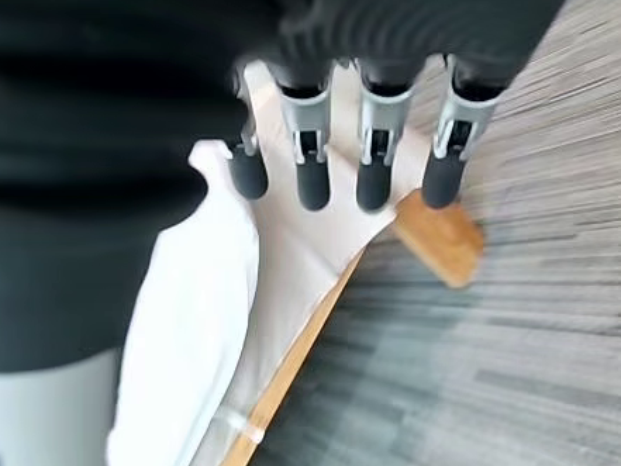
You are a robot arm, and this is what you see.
[request] Is pixel [34, 445] at less than 43 mm from the camera? Answer in JSON.
[reply] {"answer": false}
[request] In terms of depth, which comes first from the camera: pixel [462, 369] or pixel [342, 338]? Answer in JSON.
[reply] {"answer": "pixel [462, 369]"}
[request] closer to camera: pixel [527, 209] or pixel [338, 263]? Answer in JSON.
[reply] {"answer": "pixel [338, 263]"}
[request] What's the as-the-crow-flies distance from pixel [527, 209] to pixel [342, 338] in mm? Answer in JSON.
[reply] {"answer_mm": 437}
[request] Tell me how far into the scene pixel [597, 161] sits, measured from the camera. (in mm) Answer in JSON.
[reply] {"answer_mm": 739}
[request] how far away is pixel [334, 242] from the camera in this shot
(in mm) Answer in JSON.
[reply] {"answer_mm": 657}
[request] Judging from the image, how far is pixel [334, 242] from pixel [462, 369] in mm? Answer in JSON.
[reply] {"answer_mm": 287}
